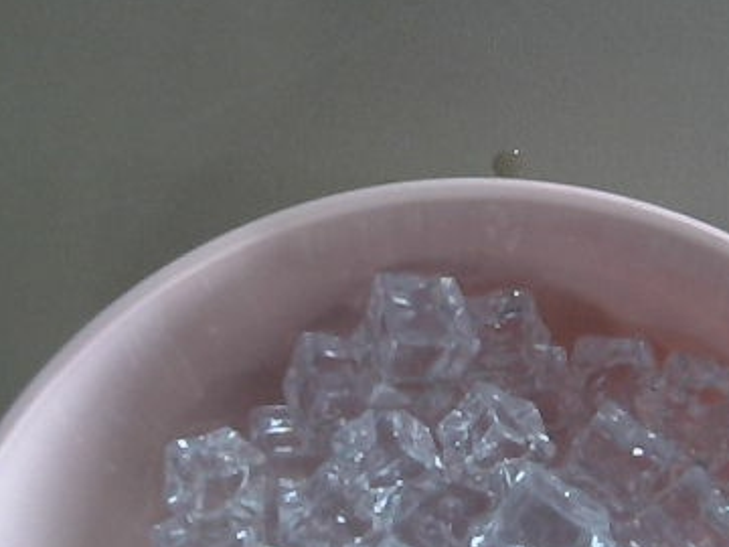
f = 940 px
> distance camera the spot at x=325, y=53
265 mm
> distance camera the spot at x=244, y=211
267 mm
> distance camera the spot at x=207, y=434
225 mm
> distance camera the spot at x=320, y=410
220 mm
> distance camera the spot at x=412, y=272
205 mm
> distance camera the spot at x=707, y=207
249 mm
